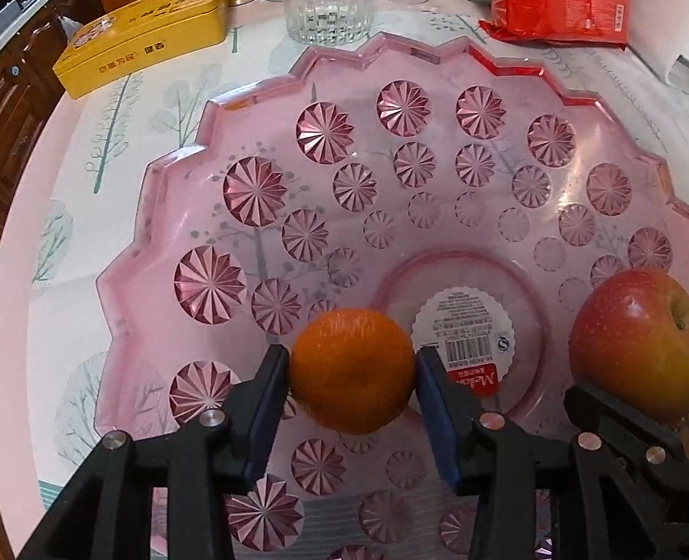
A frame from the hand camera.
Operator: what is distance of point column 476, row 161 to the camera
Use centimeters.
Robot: 16.5 centimeters
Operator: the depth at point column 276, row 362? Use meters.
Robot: 0.102 meters
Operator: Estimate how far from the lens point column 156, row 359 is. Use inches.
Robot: 3.9 inches
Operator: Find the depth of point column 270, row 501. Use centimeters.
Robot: 9.7 centimeters
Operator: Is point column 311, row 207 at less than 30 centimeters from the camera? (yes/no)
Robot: yes
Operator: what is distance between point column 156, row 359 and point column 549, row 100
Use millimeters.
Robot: 218 millimeters
